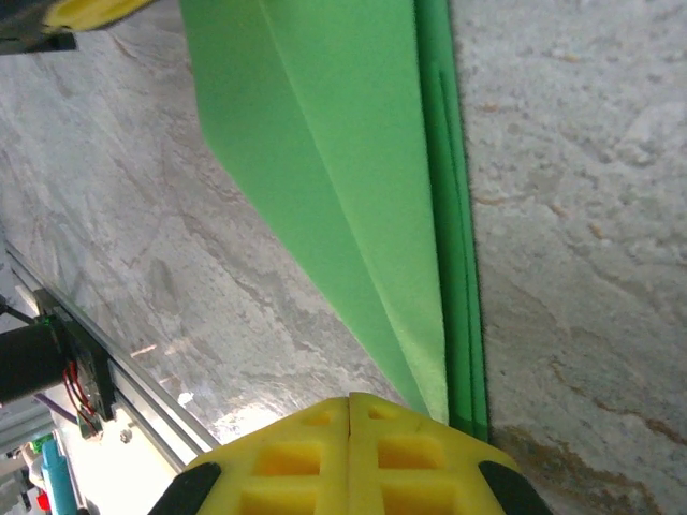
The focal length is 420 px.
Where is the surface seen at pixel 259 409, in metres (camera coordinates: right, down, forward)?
(-0.035, 0.061, 0.168)

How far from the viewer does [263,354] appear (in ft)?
0.51

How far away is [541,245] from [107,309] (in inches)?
11.84

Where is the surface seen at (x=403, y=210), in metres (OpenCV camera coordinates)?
(0.012, -0.010, 0.086)

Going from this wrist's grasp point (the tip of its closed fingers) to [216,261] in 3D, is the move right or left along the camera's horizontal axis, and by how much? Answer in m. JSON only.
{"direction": "left", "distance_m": 0.051}

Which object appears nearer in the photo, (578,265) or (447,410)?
(578,265)

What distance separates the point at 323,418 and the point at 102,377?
0.33m

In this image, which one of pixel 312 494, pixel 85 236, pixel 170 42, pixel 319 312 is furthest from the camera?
pixel 85 236

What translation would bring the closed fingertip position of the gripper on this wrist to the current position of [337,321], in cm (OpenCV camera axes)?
(-0.3, -1.7, 2.7)

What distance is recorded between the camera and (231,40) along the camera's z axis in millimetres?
110

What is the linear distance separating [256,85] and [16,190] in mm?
458

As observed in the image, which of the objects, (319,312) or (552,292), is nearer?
(552,292)

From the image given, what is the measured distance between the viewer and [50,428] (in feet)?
2.25

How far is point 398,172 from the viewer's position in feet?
0.27

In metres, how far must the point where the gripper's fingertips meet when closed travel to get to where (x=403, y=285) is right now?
0.03

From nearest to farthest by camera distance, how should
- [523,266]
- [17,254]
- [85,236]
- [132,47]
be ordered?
[523,266] → [132,47] → [85,236] → [17,254]

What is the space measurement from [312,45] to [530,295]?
2.66 inches

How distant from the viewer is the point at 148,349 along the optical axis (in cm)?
24.9

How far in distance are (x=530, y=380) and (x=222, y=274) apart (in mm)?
116

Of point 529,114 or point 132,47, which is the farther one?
point 132,47

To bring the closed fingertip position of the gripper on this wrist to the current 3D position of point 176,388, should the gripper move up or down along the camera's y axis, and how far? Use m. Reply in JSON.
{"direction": "down", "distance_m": 0.038}

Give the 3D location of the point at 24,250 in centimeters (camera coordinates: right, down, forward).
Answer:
(-38.1, -0.9, 49.2)

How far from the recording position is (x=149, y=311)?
0.759 feet

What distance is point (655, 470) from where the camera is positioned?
0.07 m

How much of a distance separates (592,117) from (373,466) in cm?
6.4

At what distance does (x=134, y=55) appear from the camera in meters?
0.17

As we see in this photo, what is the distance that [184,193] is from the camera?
0.17m
